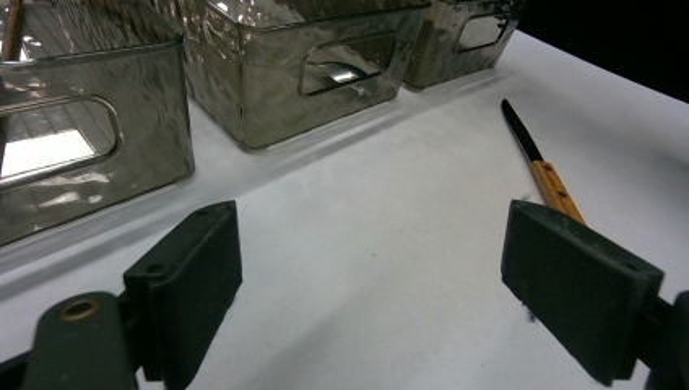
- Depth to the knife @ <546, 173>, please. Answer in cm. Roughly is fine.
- ~25 cm
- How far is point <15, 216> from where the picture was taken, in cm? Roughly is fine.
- ~14 cm
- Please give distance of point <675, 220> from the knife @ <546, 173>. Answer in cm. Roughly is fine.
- ~10 cm
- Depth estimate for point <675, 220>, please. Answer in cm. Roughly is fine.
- ~25 cm
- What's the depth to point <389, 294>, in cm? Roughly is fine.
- ~17 cm
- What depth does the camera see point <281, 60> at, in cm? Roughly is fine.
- ~19 cm
